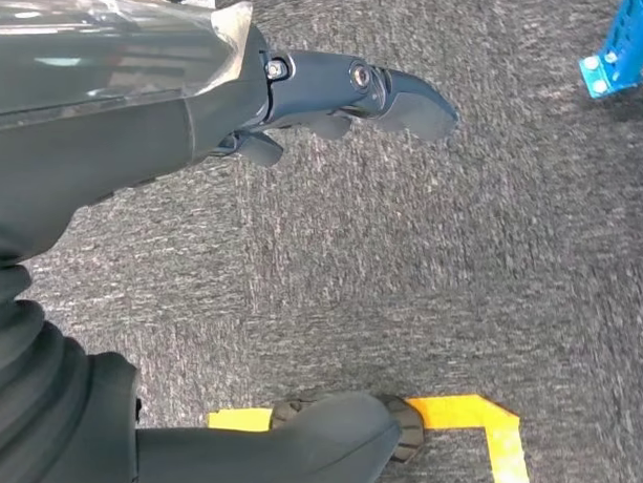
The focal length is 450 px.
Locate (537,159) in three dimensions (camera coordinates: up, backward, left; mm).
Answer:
(121, -647, -318)

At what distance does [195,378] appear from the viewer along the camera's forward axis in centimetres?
76.7

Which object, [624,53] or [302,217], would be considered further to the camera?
[302,217]

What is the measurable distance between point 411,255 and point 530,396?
25.8cm

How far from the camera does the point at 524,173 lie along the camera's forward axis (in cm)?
65.0

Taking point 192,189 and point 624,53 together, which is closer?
point 624,53

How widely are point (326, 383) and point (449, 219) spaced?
0.31 metres

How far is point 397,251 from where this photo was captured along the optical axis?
2.268ft

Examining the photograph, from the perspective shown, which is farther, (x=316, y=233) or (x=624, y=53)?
(x=316, y=233)

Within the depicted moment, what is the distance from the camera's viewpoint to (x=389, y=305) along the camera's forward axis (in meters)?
0.69

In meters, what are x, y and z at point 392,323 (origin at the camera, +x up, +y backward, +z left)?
(-0.125, -0.680, -0.109)

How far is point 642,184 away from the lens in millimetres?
604

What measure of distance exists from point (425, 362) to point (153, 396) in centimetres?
46.7

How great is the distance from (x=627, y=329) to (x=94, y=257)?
0.88 meters

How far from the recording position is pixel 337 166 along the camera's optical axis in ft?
2.41

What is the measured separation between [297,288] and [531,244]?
1.184 ft

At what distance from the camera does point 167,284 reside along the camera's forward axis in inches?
31.50

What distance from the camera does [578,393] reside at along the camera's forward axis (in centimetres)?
59.7

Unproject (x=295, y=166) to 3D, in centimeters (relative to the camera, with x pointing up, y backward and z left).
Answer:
(12.5, -75.6, 4.2)

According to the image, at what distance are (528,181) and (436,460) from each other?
42.6 cm

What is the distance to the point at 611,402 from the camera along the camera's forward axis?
0.58 metres
